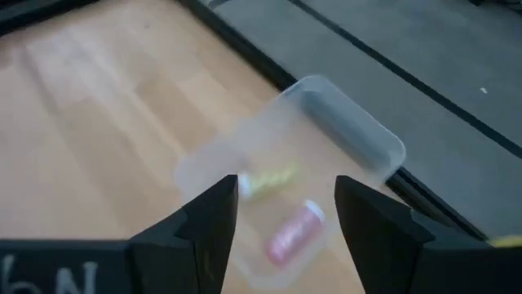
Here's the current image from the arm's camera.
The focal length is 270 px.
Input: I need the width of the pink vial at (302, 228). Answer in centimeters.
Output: 2.9 centimeters
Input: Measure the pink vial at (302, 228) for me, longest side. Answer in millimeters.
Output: 71 millimeters
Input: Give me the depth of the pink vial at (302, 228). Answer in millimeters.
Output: 263 millimeters
